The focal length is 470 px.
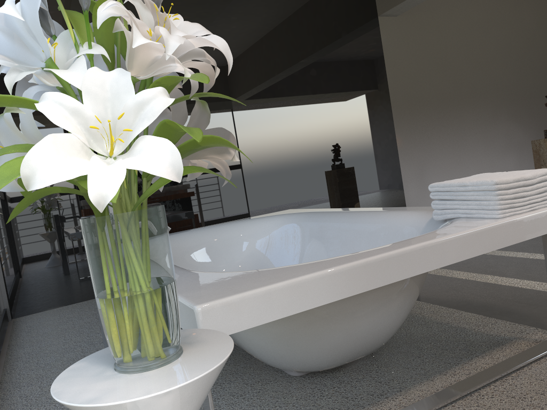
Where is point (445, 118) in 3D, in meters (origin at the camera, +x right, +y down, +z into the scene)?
(2.07, -0.98, 5.68)

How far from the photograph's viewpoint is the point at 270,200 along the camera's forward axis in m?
4.60

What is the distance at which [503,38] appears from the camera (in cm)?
619

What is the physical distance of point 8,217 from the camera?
11.8ft

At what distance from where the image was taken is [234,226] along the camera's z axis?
3006 mm

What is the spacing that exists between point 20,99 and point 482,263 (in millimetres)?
2911

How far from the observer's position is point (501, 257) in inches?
120

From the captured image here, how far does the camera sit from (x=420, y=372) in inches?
65.1

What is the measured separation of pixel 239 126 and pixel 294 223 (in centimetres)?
184

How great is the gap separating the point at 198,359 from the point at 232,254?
2145 mm

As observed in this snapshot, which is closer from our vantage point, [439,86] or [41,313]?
[41,313]

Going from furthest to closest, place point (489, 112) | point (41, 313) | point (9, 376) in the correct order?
point (489, 112), point (41, 313), point (9, 376)

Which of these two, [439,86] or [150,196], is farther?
[439,86]

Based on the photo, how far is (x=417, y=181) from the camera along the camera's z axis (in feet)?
17.9

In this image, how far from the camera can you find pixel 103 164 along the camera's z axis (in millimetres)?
629

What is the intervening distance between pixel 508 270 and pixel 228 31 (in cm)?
318

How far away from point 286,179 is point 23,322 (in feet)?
8.41

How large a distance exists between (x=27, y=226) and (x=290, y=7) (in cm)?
318

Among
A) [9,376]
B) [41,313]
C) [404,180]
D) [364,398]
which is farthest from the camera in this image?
[404,180]

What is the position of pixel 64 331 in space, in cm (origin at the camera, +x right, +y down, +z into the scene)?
(-131, 83, 298)

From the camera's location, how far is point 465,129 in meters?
5.83

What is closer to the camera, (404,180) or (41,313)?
(41,313)

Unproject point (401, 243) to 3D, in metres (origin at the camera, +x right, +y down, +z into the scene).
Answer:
(0.37, 0.13, 1.38)
